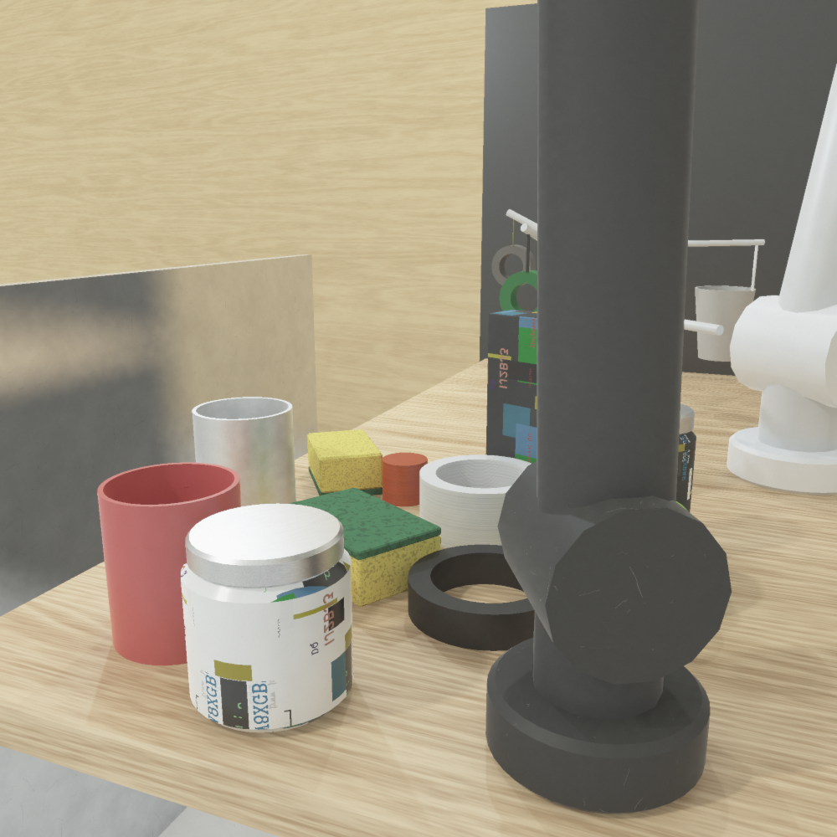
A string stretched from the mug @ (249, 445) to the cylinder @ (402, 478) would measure 0.141 m.
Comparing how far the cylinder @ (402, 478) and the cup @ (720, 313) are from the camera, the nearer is the cylinder.
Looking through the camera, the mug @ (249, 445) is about 0.663 m away.
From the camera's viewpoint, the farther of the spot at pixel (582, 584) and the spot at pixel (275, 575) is the spot at pixel (275, 575).
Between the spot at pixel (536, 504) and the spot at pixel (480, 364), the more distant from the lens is the spot at pixel (480, 364).
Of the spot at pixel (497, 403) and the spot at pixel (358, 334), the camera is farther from the spot at pixel (358, 334).
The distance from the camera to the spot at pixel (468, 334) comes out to 3.104 m.
